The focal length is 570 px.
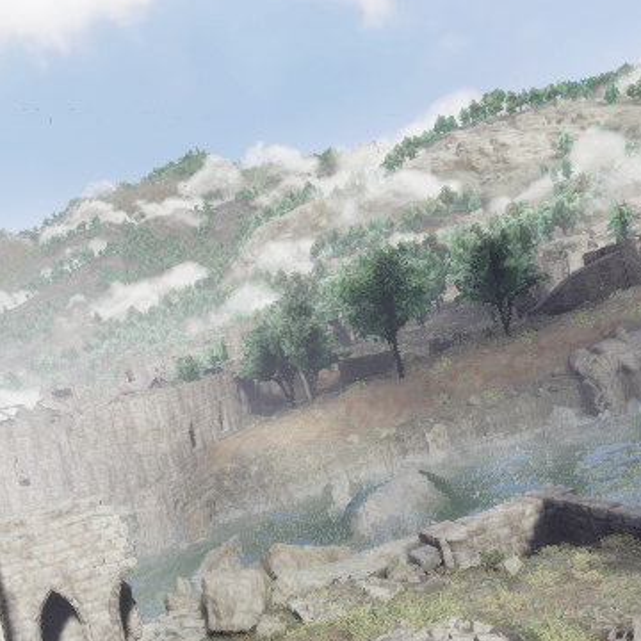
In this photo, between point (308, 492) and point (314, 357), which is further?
point (314, 357)

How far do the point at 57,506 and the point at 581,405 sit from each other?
38.1 m

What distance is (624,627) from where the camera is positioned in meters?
14.8

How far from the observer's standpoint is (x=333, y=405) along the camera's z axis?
53.0 meters

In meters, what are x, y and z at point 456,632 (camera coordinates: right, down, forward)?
(3.35, 8.07, 15.08)

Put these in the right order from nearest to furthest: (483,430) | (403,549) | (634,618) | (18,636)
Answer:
(634,618) < (18,636) < (403,549) < (483,430)

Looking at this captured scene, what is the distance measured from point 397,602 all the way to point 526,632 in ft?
12.6

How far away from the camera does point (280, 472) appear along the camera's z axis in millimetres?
45331

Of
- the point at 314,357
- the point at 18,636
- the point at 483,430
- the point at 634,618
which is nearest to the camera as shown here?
the point at 634,618

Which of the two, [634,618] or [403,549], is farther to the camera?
[403,549]

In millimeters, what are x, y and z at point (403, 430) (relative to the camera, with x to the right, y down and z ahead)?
(6363, 9207, 48217)

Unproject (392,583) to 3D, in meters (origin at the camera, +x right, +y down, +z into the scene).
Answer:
(2.23, 8.74, 19.10)

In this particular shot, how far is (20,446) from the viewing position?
48.1m

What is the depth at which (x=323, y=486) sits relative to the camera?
41615 millimetres

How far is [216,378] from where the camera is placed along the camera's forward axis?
191 ft

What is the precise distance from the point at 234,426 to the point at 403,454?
2173 centimetres

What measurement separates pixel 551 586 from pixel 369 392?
35821 mm

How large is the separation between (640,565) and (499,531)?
4.82m

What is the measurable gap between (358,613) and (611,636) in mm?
6309

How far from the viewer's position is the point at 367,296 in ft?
175

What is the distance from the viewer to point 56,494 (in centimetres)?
4743

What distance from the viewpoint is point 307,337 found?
191ft

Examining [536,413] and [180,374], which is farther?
[180,374]
